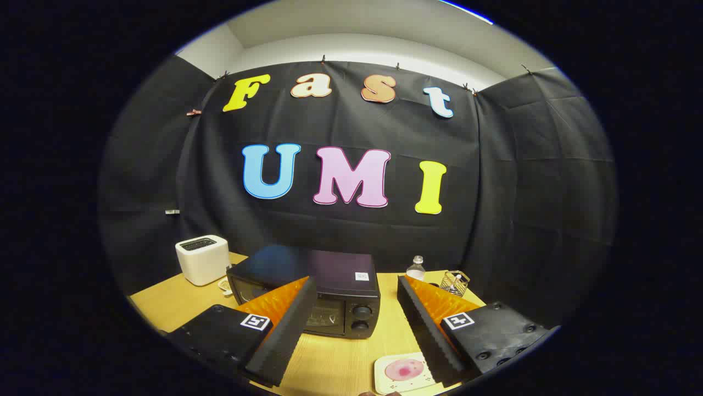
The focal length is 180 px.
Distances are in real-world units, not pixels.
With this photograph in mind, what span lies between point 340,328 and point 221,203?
90.0 centimetres

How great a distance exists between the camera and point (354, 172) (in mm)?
847

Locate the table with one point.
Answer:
(340,357)

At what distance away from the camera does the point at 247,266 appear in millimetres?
339

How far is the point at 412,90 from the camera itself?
846 mm

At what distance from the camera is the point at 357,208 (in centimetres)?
85.8

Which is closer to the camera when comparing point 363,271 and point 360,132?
point 363,271

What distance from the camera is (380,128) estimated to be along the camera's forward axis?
2.769 ft

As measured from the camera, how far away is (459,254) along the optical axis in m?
0.928

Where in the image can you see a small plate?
[385,379]

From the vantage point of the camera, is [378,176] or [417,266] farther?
[378,176]

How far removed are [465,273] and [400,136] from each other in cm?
101.2

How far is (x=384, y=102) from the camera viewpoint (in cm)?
83.7

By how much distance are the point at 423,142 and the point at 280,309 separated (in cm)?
99.5

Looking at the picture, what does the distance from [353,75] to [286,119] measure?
515 millimetres

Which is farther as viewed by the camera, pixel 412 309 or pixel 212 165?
pixel 212 165

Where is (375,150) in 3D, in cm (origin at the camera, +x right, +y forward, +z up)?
(9.5, 84.7, 30.6)

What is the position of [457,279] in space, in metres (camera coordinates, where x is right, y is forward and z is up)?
(0.338, 0.488, -0.287)

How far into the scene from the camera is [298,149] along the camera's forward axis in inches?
32.30
